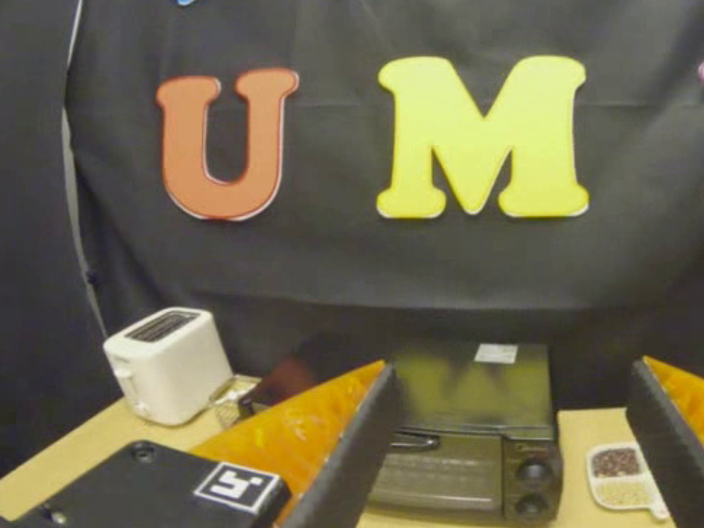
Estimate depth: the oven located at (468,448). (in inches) 16.1 inches.
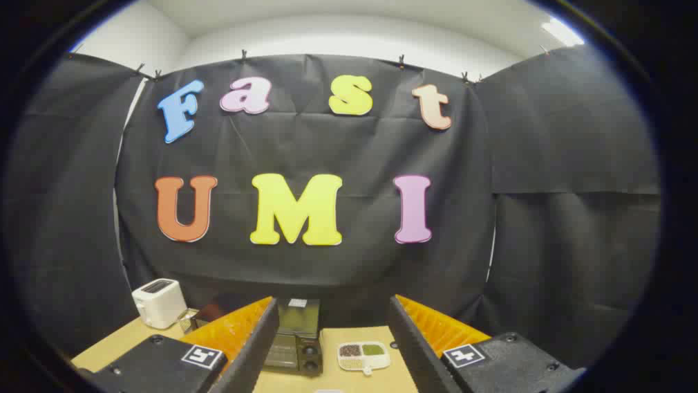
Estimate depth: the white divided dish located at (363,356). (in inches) 19.9 inches.
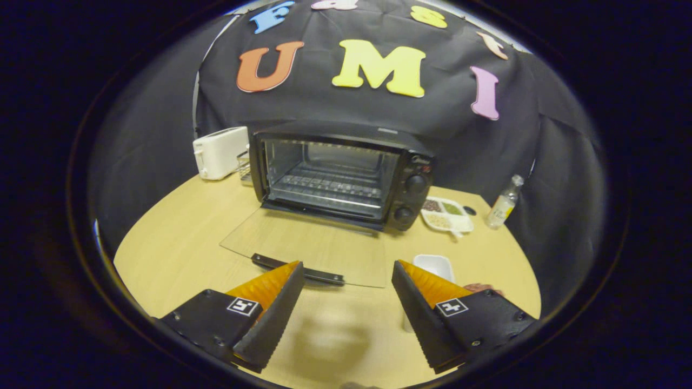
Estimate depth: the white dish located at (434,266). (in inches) 9.8 inches.
